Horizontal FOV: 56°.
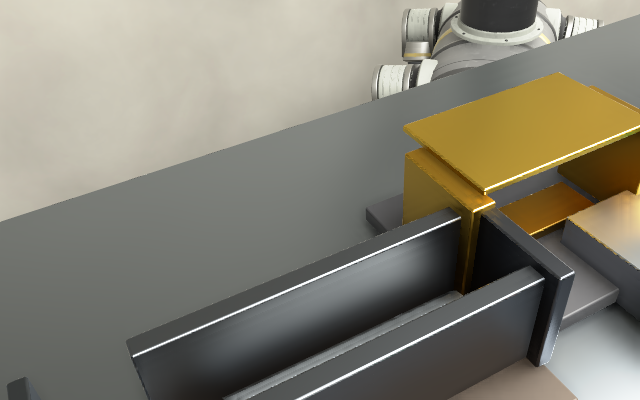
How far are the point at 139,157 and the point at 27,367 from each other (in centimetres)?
135.7

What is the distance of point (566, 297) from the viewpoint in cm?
35.8

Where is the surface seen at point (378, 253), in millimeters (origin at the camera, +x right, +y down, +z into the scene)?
(37, 34, 382)

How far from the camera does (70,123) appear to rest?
1585 millimetres

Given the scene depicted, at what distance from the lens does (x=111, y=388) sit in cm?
41.7

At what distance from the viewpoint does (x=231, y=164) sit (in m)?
0.621

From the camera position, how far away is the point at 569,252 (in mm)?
472

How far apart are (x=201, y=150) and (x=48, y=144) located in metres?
0.428

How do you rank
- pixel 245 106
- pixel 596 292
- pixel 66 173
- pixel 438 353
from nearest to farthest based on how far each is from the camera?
pixel 438 353 < pixel 596 292 < pixel 66 173 < pixel 245 106

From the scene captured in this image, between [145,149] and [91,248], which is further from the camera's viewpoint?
[145,149]

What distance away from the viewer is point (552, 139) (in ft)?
1.429

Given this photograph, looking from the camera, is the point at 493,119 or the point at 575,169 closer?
the point at 493,119

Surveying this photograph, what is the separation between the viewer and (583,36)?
80.5 centimetres

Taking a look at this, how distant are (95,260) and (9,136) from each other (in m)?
1.192

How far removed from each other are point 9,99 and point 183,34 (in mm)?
462

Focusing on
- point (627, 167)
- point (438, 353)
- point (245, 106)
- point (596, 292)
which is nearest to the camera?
point (438, 353)

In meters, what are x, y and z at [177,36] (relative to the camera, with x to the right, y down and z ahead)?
(-0.379, -0.434, 1.593)

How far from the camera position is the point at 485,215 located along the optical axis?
0.391 meters

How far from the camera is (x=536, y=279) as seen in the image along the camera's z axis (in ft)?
1.165

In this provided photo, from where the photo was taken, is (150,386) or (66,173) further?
(66,173)

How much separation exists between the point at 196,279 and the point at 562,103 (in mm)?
326

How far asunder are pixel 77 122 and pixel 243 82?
0.473 m

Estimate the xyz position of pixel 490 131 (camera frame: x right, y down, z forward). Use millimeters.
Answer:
(128, -51, 449)
